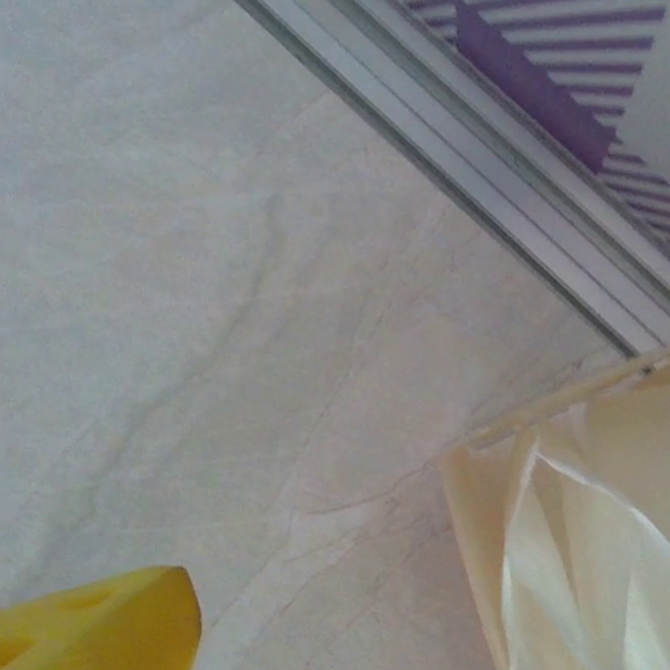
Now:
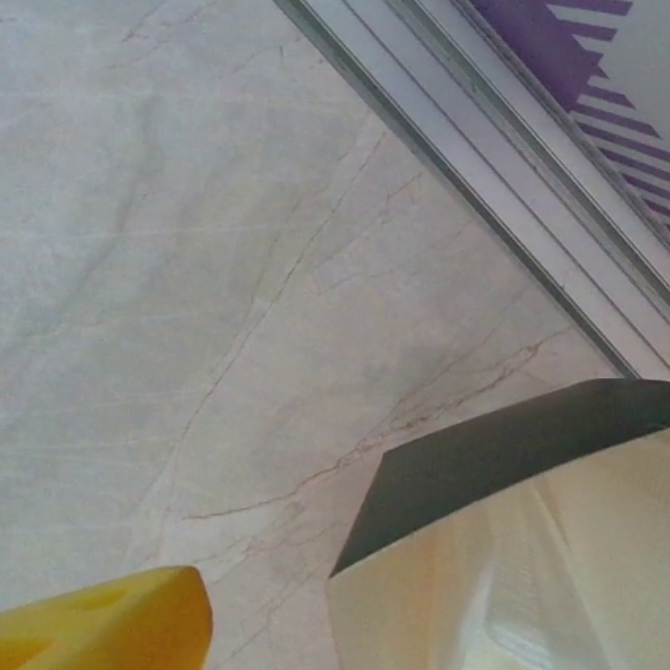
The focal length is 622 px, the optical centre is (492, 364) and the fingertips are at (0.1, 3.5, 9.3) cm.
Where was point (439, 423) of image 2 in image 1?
[497, 419]
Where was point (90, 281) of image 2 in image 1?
[233, 334]
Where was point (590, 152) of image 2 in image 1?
[618, 205]
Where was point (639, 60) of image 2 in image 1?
[645, 129]
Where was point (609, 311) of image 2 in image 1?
[641, 332]
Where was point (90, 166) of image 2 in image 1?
[232, 249]
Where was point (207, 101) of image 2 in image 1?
[314, 194]
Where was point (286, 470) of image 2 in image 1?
[384, 472]
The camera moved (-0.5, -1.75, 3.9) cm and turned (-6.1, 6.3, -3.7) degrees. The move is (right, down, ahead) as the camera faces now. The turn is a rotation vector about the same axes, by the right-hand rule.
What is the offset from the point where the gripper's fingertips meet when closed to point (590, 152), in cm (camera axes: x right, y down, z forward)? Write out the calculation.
Match in image 1: (618, 205)
Lens distortion: small
With the camera's turn undone = (618, 205) rotated by (6.1, -6.3, 3.7) degrees = (563, 142)
Parallax in x = 563 - 590 = -27 px
Pixels from centre = 563 - 492 = 71 px
Depth = (focal length * move right - pixels from centre * move ahead) / parallax = (622 * (-0.5) - 71 * 3.9) / (-27) = (-311 - 276.9) / (-27) = -587.9 / (-27) = 21.8 cm
Right of the camera = (x - centre x) * depth / focal length = (590 - 492) * 21.8 / 622 = 3.4 cm
Down from the camera = (y - centre y) * depth / focal length = (152 - 364) * 21.8 / 622 = -7.4 cm
From the fingertips = (right, down, depth) - fingertips = (3.4, -7.4, 21.8) - (0.1, 3.5, 9.3) = (3.3, -10.9, 12.5) cm
Between the fingers? no
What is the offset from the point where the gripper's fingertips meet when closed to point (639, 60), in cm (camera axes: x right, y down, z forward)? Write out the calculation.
Match in image 1: (645, 129)
Lens distortion: small
With the camera's turn undone = (645, 129) rotated by (6.1, -6.3, 3.7) degrees = (597, 65)
Parallax in x = 597 - 639 = -42 px
Pixels from centre = 597 - 492 = 105 px
Depth = (focal length * move right - pixels from centre * move ahead) / parallax = (622 * (-0.5) - 105 * 3.9) / (-42) = (-311 - 409.5) / (-42) = -720.5 / (-42) = 17.2 cm
Right of the camera = (x - centre x) * depth / focal length = (639 - 492) * 17.2 / 622 = 4.1 cm
Down from the camera = (y - centre y) * depth / focal length = (60 - 364) * 17.2 / 622 = -8.4 cm
From the fingertips = (right, down, depth) - fingertips = (4.1, -8.4, 17.2) - (0.1, 3.5, 9.3) = (4.0, -11.9, 7.9) cm
Between the fingers? no
